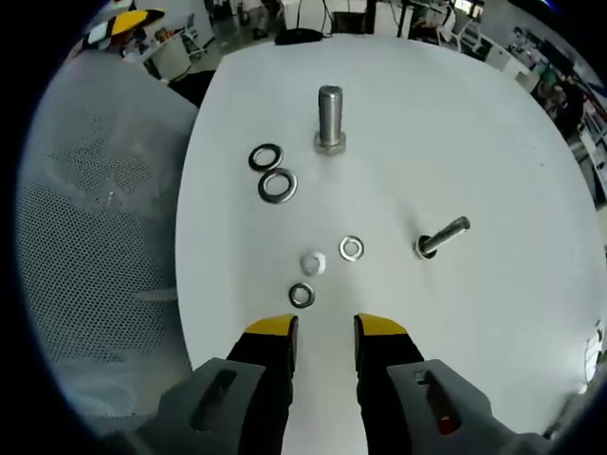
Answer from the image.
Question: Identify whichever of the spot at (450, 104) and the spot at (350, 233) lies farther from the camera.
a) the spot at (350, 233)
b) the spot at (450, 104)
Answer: b) the spot at (450, 104)

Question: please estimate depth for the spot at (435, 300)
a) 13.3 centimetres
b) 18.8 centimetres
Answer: a) 13.3 centimetres

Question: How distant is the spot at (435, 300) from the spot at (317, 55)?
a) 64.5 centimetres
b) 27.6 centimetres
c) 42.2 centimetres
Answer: c) 42.2 centimetres

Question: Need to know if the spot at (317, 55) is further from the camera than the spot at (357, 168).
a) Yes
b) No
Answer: a) Yes

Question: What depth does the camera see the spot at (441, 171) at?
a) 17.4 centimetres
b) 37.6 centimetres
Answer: a) 17.4 centimetres

